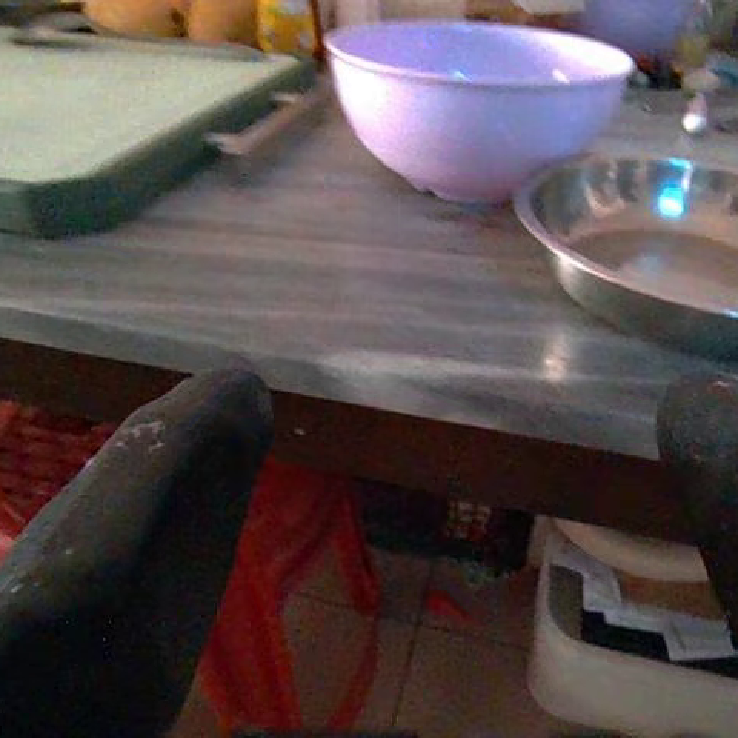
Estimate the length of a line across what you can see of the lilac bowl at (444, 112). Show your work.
Actual size ≈ 12.3 cm
Endpoints: (345, 112), (615, 112)
Size in pixels = 615 - 345 = 270 px
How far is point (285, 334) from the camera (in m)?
0.215
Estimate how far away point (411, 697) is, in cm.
81.4
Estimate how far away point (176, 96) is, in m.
0.357
